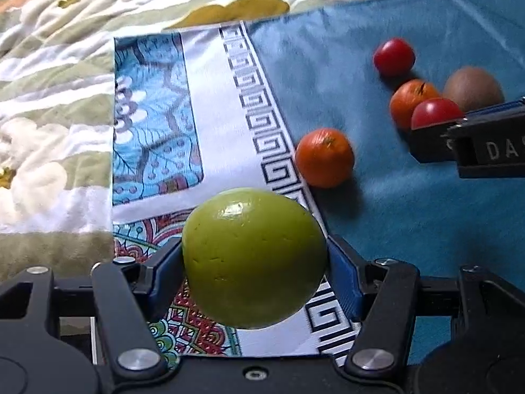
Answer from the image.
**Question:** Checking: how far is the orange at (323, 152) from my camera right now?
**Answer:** ~230 millimeters.

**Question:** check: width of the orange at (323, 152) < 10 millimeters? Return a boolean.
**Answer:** False

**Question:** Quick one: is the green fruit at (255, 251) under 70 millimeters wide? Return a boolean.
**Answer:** True

